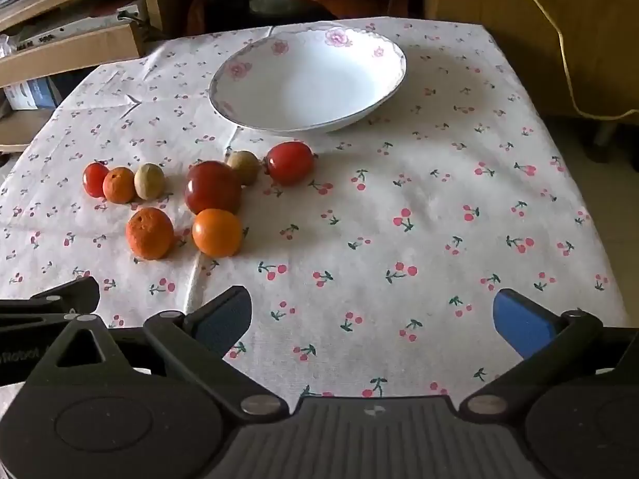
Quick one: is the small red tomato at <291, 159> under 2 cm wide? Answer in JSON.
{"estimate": false}
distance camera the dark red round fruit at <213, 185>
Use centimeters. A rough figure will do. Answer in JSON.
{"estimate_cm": 25}
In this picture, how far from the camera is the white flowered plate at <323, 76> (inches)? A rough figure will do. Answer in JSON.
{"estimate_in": 15}
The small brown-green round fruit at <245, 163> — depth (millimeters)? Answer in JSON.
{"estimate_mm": 280}
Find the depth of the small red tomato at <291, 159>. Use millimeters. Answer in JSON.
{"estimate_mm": 275}
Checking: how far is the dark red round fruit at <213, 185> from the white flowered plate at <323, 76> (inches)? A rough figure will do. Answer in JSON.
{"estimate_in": 7}
